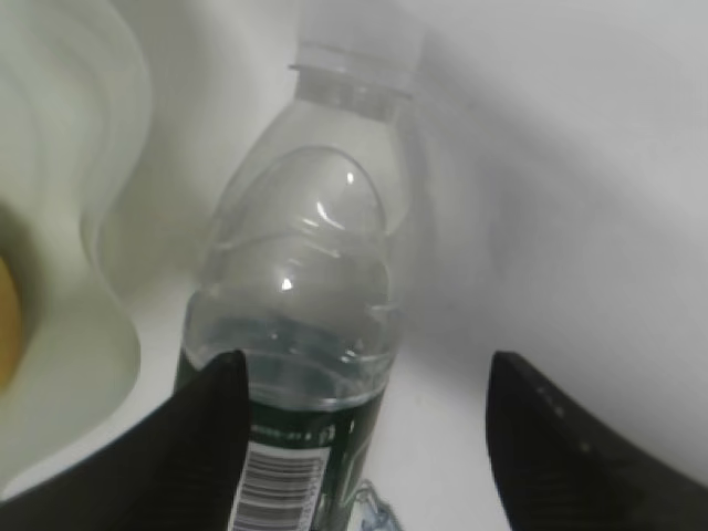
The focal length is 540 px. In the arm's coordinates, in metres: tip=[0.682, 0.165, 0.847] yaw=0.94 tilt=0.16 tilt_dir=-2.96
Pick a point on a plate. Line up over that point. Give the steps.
Plate: at (66, 166)
Going straight down, the gripper lands at: (382, 298)
Gap right in the picture: about -0.102 m
Gap up in the picture: about 0.040 m
Picture right, in the arm's axes = (cos(yaw), sin(yaw)) = (cos(0.94), sin(0.94)) = (0.590, 0.808)
Picture up, in the arm's axes = (-sin(yaw), cos(yaw)) = (-0.808, 0.590)
Move = gap right * picture right + gap up * picture up = -0.102 * (0.590, 0.808) + 0.040 * (-0.808, 0.590) = (-0.092, -0.059) m
Target = tip + move = (0.682, 0.165) + (-0.092, -0.059) = (0.590, 0.106) m
Length of the move = sqrt((-0.092)^2 + (-0.059)^2) = 0.109 m
Lined up already (within 0.02 m)? 0.109 >= 0.02, so no
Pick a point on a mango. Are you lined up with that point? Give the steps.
Mango: at (7, 321)
Going straight down, the gripper lands at: (382, 298)
Gap right in the picture: about -0.115 m
Gap up in the picture: about -0.006 m
Picture right, in the arm's axes = (cos(yaw), sin(yaw)) = (cos(0.94), sin(0.94)) = (0.590, 0.808)
Picture up, in the arm's axes = (-sin(yaw), cos(yaw)) = (-0.808, 0.590)
Move = gap right * picture right + gap up * picture up = -0.115 * (0.590, 0.808) + (-0.006) * (-0.808, 0.590) = (-0.063, -0.096) m
Target = tip + move = (0.682, 0.165) + (-0.063, -0.096) = (0.619, 0.069) m
Length of the move = sqrt((-0.063)^2 + (-0.096)^2) = 0.115 m
Lined up (within 0.02 m)? 0.115 >= 0.02, so no
